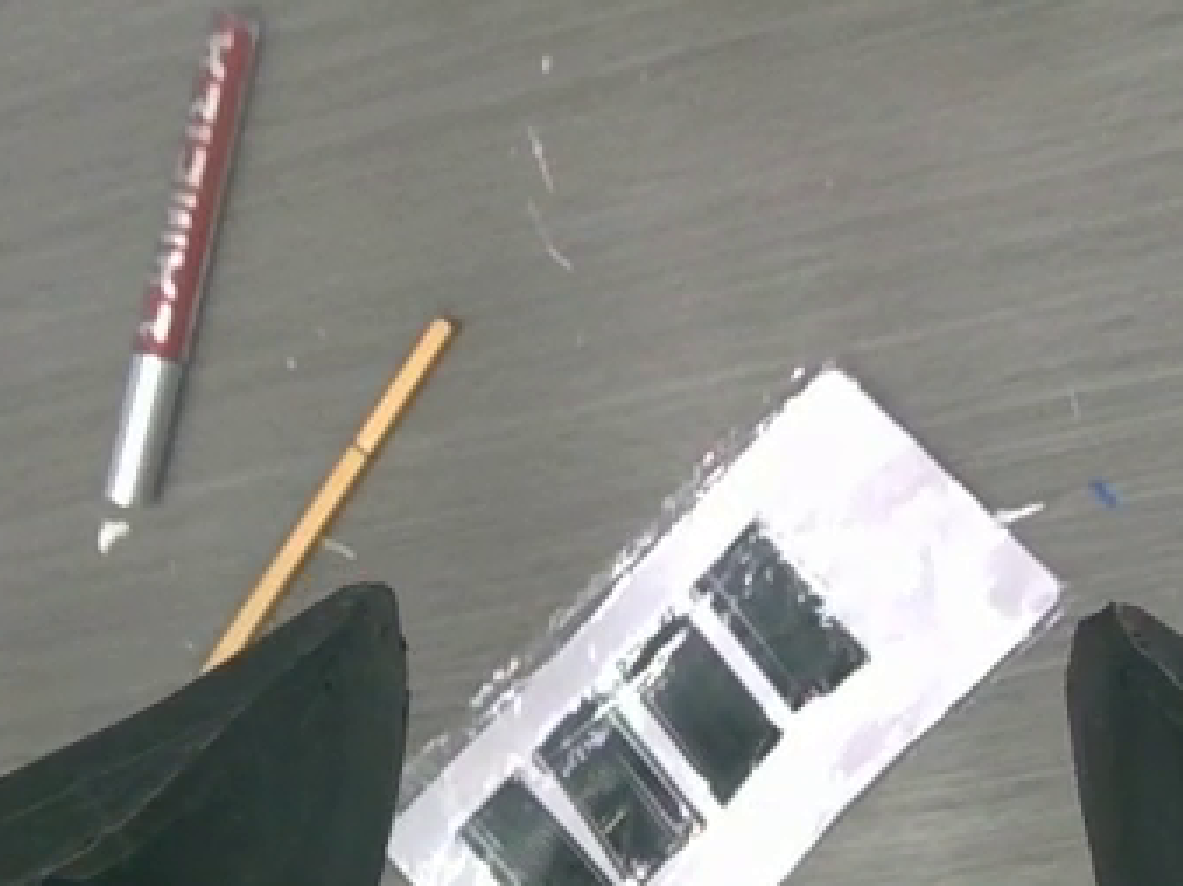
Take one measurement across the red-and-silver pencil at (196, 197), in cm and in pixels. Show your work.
Real span ≈ 13.2 cm
Edges: (126, 504), (238, 16)
Apparent span = sqrt((238 - 126)^2 + (504 - 16)^2) = 501 px
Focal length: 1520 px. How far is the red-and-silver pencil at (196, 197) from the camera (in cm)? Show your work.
Distance from the camera = focal length * real span / apparent span = 1520 * 13.2 / 501 = 40.0 cm
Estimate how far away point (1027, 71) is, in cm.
37.4
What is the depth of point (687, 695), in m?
0.378
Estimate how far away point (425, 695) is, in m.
0.390
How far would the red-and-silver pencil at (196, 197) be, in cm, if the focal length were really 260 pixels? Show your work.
Distance from the camera = focal length * real span / apparent span = 260 * 13.2 / 501 = 6.9 cm
